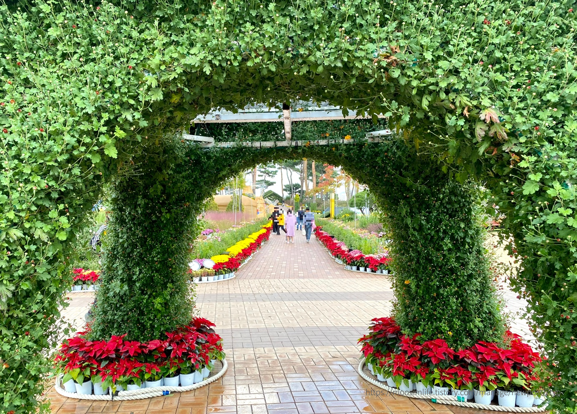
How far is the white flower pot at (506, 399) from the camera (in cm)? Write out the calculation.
Opposite edges: (497, 398), (515, 398)
True size: about 16.6 cm
Apparent size = 515 - 497 = 18 px
Focal length: about 400 px
Distance from the camera = focal length * true size / apparent size = 400 * 16.6 / 18 = 368.9 cm
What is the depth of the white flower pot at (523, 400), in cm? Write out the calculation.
Opposite edges: (515, 399), (534, 399)
True size: about 16.9 cm
Apparent size = 534 - 515 = 19 px
Distance from the camera = focal length * true size / apparent size = 400 * 16.9 / 19 = 355.8 cm
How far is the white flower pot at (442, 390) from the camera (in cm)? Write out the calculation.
Opposite edges: (432, 390), (449, 392)
True size: about 16.9 cm
Apparent size = sqrt((449 - 432)^2 + (392 - 390)^2) = 17 px
Distance from the camera = focal length * true size / apparent size = 400 * 16.9 / 17 = 397.6 cm
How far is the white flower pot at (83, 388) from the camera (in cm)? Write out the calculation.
Opposite edges: (75, 387), (92, 387)
True size: about 16.1 cm
Apparent size = 92 - 75 = 17 px
Distance from the camera = focal length * true size / apparent size = 400 * 16.1 / 17 = 378.8 cm
